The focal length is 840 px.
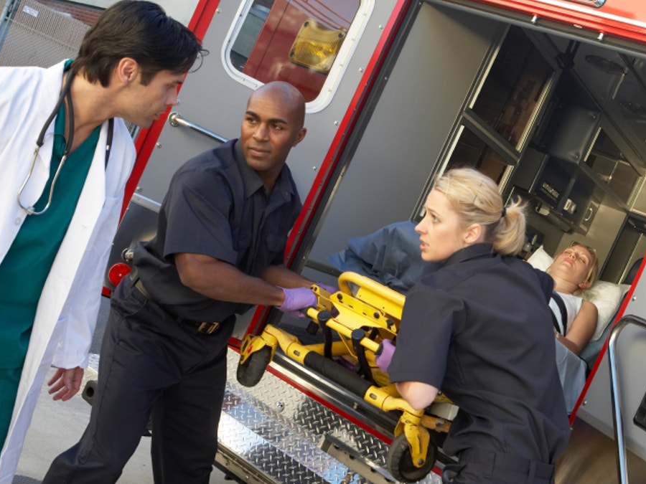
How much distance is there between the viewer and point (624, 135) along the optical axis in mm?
7638

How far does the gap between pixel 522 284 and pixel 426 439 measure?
29.4 inches

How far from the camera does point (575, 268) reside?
499 centimetres

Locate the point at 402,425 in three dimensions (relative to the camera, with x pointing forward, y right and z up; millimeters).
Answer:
(3050, 289, -670)

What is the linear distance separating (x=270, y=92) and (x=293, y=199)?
46cm

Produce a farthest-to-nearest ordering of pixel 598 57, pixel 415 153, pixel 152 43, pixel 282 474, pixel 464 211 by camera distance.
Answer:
pixel 598 57
pixel 415 153
pixel 282 474
pixel 464 211
pixel 152 43

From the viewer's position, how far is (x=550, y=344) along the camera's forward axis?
8.29 ft

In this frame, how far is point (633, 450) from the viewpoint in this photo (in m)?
2.98

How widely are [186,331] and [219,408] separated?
43 centimetres

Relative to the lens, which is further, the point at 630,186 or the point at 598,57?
the point at 630,186

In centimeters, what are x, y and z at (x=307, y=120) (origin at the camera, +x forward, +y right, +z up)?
(412, -8, 60)

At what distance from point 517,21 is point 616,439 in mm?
1999

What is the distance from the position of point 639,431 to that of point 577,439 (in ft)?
1.02

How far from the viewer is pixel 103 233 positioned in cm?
248

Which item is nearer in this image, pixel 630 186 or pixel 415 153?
pixel 415 153

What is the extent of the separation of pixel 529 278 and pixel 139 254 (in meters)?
1.49

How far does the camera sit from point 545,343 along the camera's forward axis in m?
2.51

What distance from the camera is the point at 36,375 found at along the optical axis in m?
2.30

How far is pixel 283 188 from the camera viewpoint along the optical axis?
11.3ft

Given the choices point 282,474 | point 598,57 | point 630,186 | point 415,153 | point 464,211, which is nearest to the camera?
point 464,211

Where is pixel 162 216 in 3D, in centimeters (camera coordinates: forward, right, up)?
(325, -62, 10)

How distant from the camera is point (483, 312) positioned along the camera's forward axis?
8.07 ft

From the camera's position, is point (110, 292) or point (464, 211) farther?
point (110, 292)
